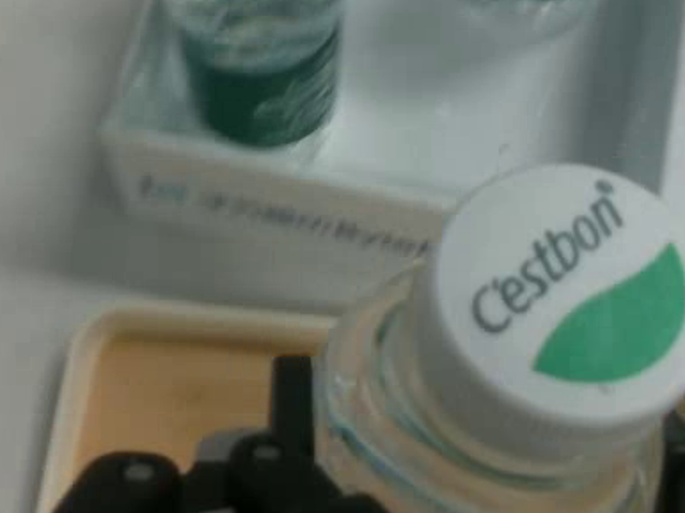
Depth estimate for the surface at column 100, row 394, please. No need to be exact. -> 415 mm
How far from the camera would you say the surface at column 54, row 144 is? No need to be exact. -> 455 mm
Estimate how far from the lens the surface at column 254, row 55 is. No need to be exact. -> 352 mm
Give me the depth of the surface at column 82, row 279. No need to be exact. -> 434 mm
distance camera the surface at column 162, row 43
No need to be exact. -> 406 mm
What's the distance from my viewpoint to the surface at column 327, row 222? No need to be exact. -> 399 mm
